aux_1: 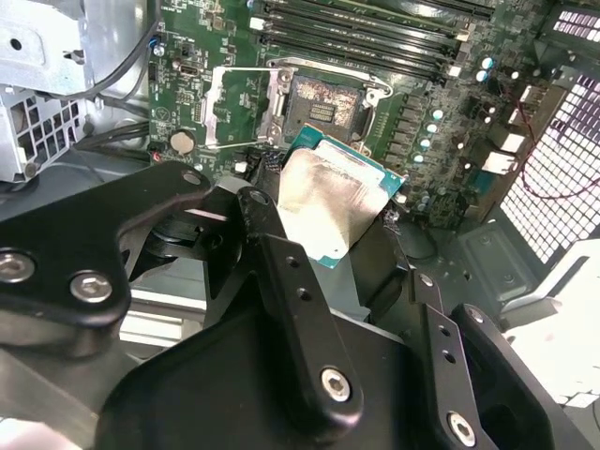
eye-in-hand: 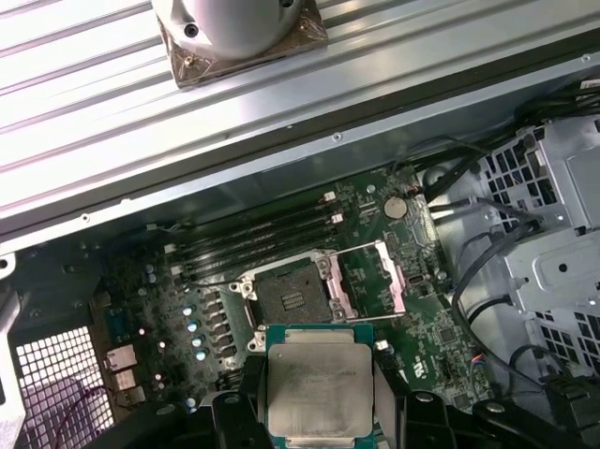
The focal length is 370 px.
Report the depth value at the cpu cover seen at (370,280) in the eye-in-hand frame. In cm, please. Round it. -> ~33cm
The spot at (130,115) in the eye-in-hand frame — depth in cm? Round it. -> ~37cm
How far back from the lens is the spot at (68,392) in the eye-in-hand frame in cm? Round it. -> ~25cm
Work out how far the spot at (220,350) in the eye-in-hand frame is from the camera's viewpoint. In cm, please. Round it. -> ~33cm
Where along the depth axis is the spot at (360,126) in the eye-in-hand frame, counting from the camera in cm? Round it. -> ~19cm
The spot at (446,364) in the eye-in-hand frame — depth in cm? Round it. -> ~33cm
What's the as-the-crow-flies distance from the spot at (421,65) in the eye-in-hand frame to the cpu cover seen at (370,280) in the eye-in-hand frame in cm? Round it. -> ~22cm
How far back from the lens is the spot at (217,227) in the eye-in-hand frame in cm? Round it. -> ~34cm
